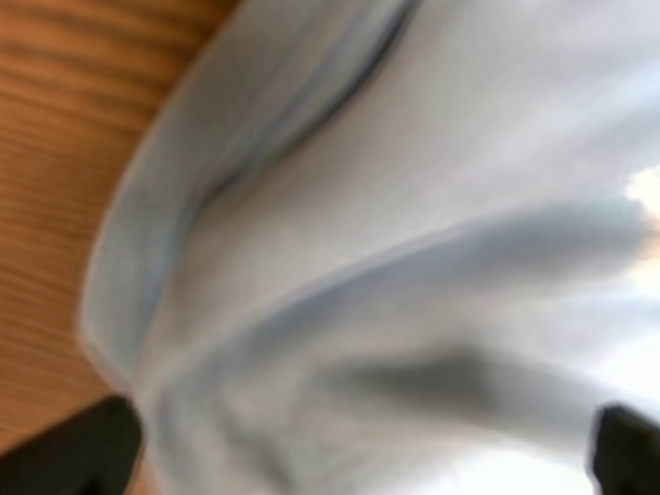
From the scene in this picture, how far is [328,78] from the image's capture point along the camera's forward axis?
0.12 metres

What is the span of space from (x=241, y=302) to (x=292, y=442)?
0.152 feet

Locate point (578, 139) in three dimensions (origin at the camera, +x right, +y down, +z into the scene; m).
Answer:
(0.059, -0.026, 0.117)

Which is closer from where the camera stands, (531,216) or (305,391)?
(531,216)

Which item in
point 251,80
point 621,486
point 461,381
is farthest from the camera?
point 461,381

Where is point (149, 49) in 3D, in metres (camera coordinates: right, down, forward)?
(-0.041, -0.045, 0.119)

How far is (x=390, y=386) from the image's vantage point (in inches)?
5.64

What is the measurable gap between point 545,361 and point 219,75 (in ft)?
0.37

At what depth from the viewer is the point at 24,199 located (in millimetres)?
134

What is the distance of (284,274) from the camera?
0.13 metres

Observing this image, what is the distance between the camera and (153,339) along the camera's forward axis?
143 mm

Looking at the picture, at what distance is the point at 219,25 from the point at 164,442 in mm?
116

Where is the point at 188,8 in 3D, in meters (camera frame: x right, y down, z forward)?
(-0.032, -0.053, 0.115)

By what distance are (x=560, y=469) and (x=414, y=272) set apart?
8.0cm

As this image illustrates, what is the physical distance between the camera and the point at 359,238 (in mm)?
129

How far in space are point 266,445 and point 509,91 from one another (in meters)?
0.12

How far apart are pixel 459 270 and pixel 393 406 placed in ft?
0.15

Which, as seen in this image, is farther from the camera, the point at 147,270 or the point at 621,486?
the point at 147,270

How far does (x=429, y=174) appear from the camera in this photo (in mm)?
123

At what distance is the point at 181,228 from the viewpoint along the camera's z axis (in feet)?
0.44

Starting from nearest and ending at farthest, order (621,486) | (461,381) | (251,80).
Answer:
(621,486) < (251,80) < (461,381)

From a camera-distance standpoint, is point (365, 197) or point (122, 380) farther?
point (122, 380)

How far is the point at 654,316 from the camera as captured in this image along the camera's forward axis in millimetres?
130
